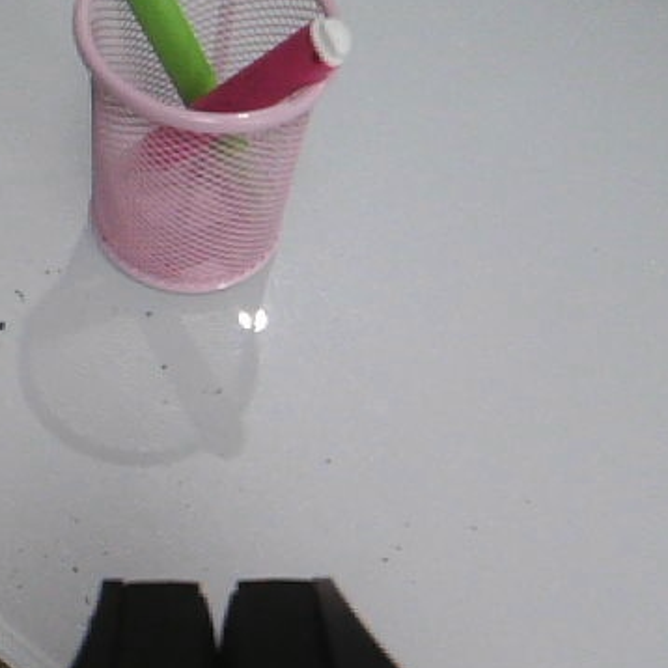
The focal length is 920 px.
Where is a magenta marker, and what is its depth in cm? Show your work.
Position in the image: (306, 58)
Endpoints: (262, 57), (288, 93)
Size in the image = √((288 − 262)² + (93 − 57)²) = 44 px
Actual size ≈ 1.5 cm
Depth = focal length × actual size / size in the image = 920 × 1.5 / 44 = 31.4 cm
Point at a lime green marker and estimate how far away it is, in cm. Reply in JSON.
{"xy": [153, 8], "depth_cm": 31.4}
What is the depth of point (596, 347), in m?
0.38
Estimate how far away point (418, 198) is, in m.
0.41
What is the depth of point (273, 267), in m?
0.39
